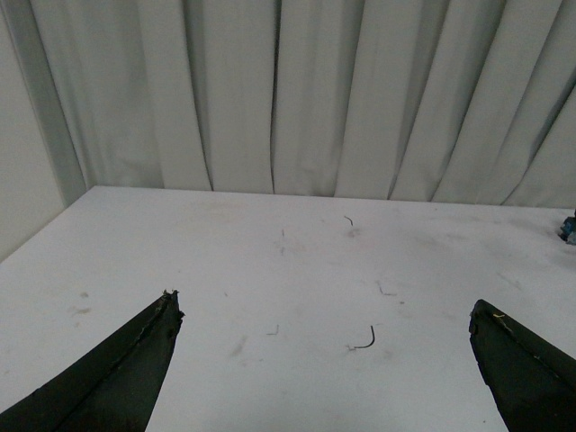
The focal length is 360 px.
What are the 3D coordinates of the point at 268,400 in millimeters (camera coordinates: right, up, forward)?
(-18, -168, 336)

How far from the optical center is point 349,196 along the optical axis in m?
0.693

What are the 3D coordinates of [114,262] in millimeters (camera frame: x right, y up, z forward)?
(-247, -59, 510)

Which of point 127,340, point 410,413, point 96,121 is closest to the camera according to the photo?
point 127,340

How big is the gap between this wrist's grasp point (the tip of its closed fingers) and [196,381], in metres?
0.300

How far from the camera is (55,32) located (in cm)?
53.0

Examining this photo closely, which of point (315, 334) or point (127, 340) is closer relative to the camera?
point (127, 340)

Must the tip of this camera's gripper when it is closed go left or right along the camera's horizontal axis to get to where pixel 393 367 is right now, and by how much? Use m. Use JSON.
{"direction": "right", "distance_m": 0.102}

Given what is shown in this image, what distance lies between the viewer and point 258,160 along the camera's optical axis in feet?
2.118

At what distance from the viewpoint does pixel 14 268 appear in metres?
0.490

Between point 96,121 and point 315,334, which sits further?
point 96,121

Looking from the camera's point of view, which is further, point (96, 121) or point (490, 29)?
point (96, 121)

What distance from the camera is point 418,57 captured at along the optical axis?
539 mm

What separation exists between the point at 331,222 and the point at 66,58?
497 millimetres

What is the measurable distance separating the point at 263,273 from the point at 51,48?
1.541ft

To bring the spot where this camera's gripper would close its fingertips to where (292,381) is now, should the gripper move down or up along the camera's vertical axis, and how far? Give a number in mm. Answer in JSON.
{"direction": "down", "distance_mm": 137}

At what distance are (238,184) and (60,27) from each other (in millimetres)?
362

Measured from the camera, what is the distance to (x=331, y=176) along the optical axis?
670 mm

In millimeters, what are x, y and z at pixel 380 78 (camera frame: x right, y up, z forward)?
(141, 217, 545)

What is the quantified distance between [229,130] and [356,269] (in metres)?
0.313

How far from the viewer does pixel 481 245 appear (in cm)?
58.0

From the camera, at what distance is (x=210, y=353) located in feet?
1.244

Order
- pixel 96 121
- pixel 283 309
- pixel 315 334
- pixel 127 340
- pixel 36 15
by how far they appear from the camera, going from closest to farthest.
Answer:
pixel 127 340, pixel 315 334, pixel 283 309, pixel 36 15, pixel 96 121

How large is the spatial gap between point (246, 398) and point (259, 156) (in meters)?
0.414

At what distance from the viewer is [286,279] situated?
1.605 feet

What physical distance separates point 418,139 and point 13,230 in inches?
25.54

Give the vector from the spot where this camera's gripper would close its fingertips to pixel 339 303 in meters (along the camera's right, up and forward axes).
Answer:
(0.057, -0.083, 0.351)
